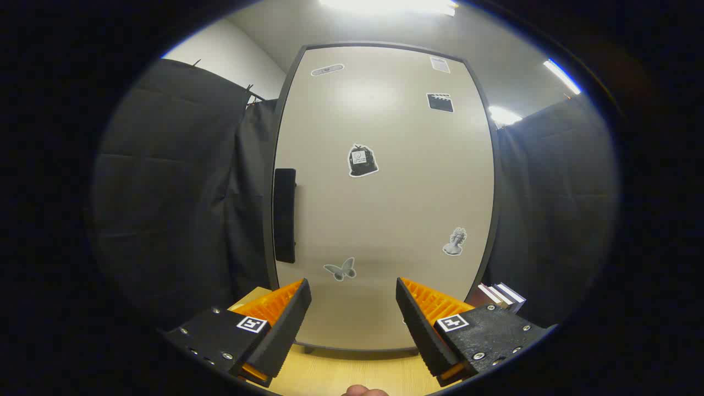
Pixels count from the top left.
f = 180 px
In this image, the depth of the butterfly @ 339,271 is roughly 252 mm.
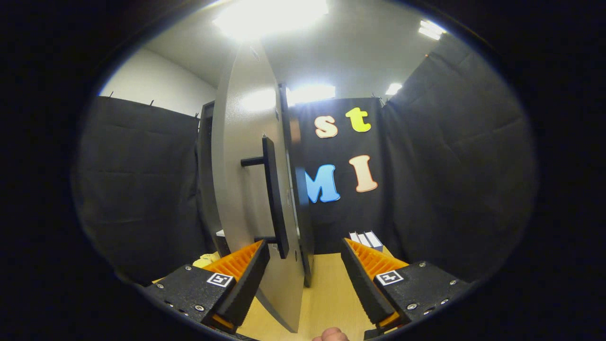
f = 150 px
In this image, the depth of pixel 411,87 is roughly 691 mm.
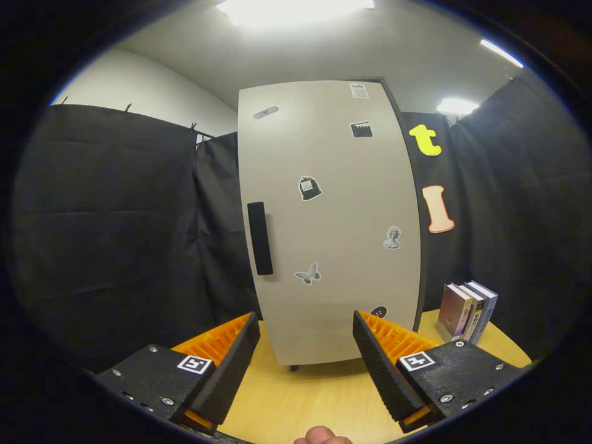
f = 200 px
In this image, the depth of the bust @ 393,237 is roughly 345 mm.
